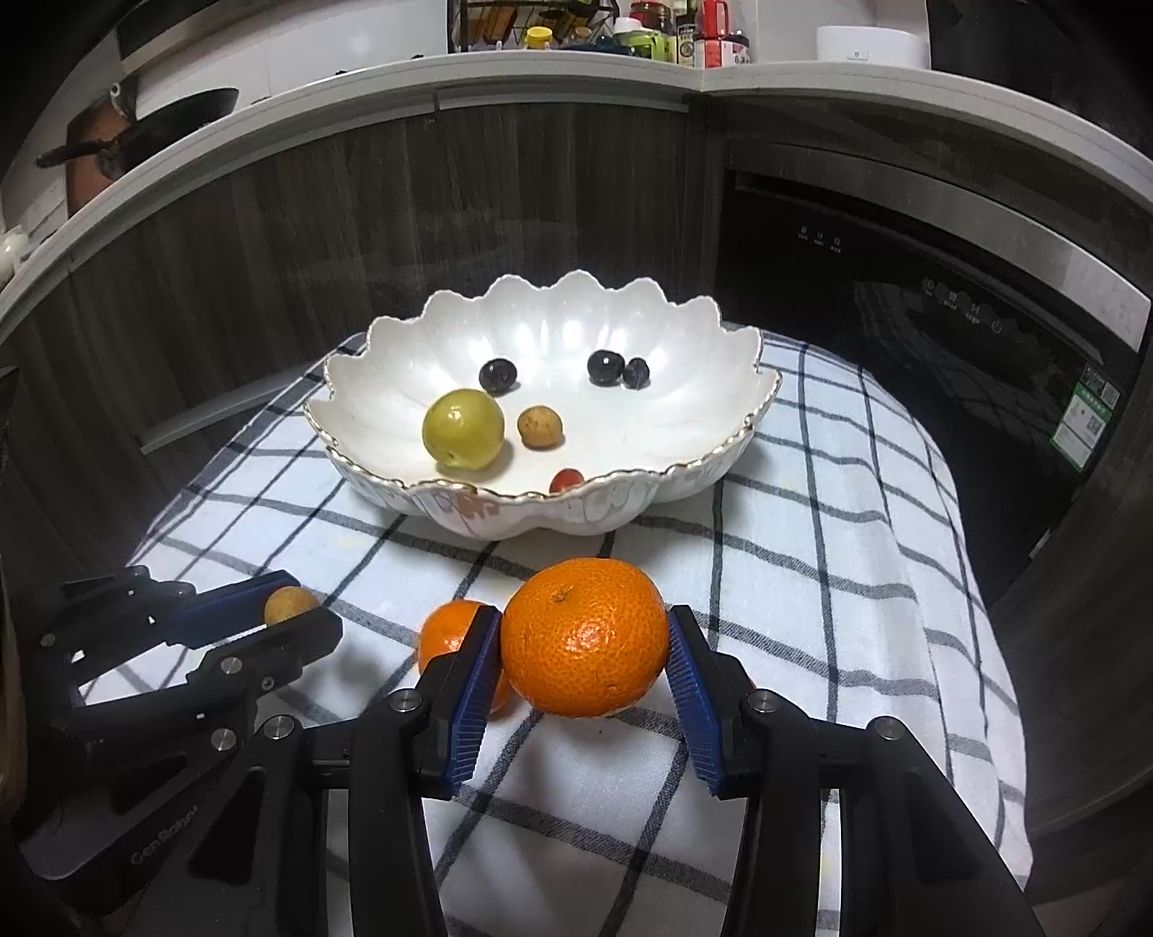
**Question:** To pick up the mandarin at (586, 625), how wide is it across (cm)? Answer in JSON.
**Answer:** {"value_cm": 4.2}

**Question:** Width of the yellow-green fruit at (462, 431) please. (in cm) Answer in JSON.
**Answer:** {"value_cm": 4.6}

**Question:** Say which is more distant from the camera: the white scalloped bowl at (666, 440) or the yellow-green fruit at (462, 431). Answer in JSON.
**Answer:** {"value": "white scalloped bowl"}

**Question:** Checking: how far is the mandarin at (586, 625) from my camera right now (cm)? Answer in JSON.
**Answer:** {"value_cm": 10.0}

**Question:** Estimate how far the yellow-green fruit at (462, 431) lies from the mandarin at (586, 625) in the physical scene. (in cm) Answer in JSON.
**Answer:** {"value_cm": 16.2}

